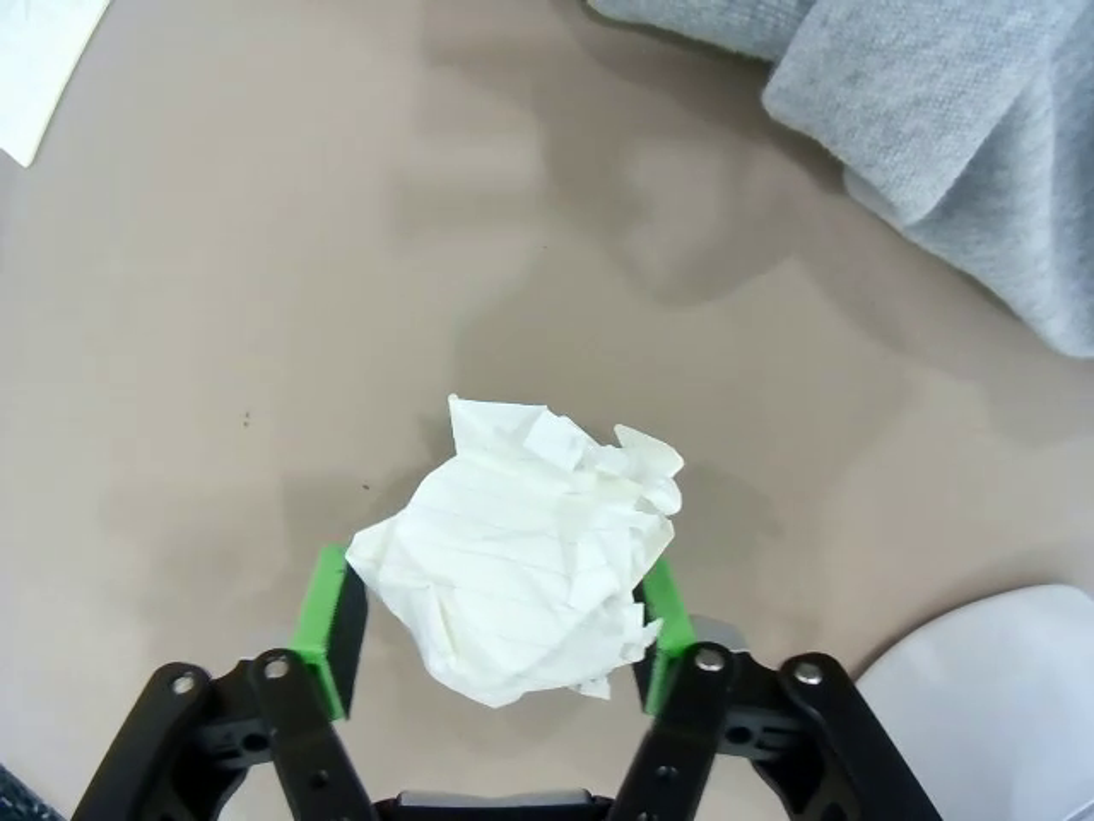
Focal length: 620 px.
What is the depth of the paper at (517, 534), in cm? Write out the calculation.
True span ≈ 6.0 cm
Opposite edges: (476, 698), (548, 411)
Span in the image = √((548 − 476)² + (698 − 411)²) = 296 px
Depth = focal length × true span ÷ span in the image = 620 × 6.0 ÷ 296 = 12.6 cm
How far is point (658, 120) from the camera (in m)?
0.127
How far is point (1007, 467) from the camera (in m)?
0.154
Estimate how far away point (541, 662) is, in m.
0.113
